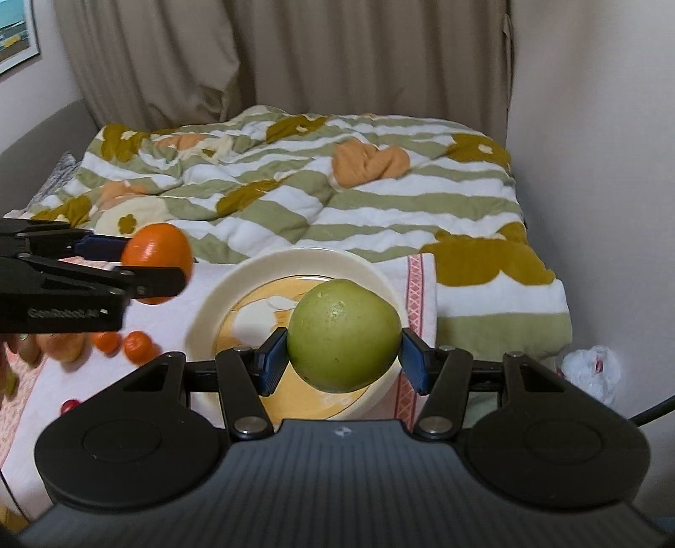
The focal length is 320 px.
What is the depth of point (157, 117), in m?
1.261
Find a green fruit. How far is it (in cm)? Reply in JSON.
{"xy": [343, 341], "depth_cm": 11.7}
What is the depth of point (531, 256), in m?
0.439
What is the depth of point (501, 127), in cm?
108.2
